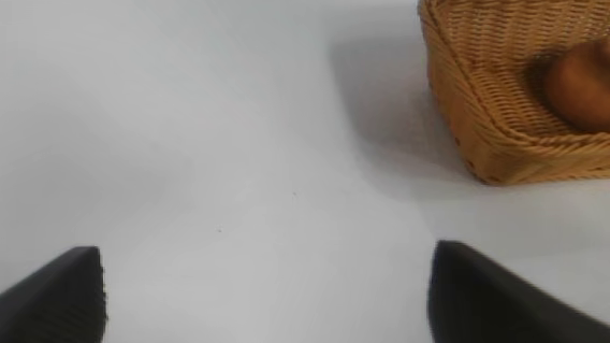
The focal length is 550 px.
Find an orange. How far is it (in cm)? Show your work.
Position in the image: (581, 84)
Edge pixels: (576, 44), (576, 126)
Span in the image = 126 - 44 = 82 px
Real span ≈ 7.5 cm
Distance = focal length × real span / span in the image = 550 × 7.5 / 82 = 50.3 cm
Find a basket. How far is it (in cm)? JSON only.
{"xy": [480, 127], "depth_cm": 40.3}
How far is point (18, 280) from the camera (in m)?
0.386
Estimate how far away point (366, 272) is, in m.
0.405
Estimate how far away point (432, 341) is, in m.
0.375
